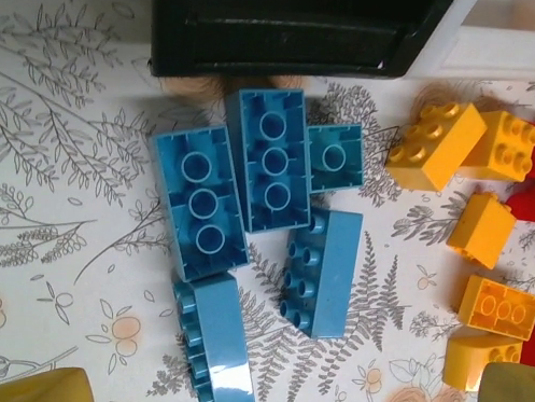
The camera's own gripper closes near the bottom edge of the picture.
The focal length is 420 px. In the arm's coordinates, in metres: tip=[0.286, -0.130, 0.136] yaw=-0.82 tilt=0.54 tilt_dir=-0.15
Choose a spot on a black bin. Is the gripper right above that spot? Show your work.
Black bin: at (295, 19)
Spot straight below the gripper: (188, 285)
Gap right in the image ≈ 0.041 m
Gap up in the image ≈ 0.107 m
Image right, in the arm's axes = (cos(yaw), sin(yaw)) = (cos(-0.82), sin(-0.82)) = (0.682, -0.731)
Image up, in the arm's axes = (-sin(yaw), cos(yaw)) = (0.731, 0.682)
Move = gap right × image right + gap up × image up = 0.041 × (0.682, -0.731) + 0.107 × (0.731, 0.682) = (0.106, 0.043) m
Goal = tip + move = (0.286, -0.130) + (0.106, 0.043) = (0.392, -0.087) m
Length of the move = √(0.106² + 0.043²) = 0.114 m
Lined up (within 0.02 m)? 0.114 ≥ 0.02, so no
